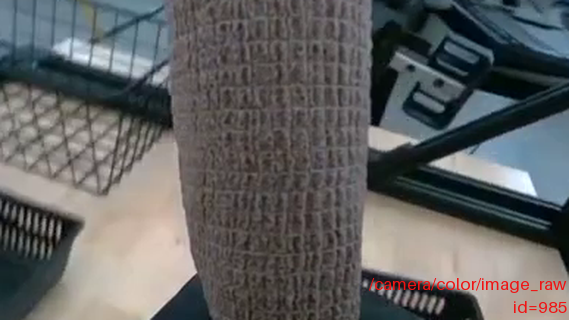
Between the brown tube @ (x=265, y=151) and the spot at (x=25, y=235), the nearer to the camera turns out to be the brown tube @ (x=265, y=151).
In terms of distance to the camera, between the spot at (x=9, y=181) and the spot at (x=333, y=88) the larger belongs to the spot at (x=9, y=181).
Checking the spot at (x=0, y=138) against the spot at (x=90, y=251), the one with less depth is the spot at (x=90, y=251).
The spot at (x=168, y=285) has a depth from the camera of 38.5 centimetres.
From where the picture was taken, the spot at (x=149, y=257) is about 40.6 centimetres away.
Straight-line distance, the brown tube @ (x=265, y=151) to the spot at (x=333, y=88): 1.3 centimetres.
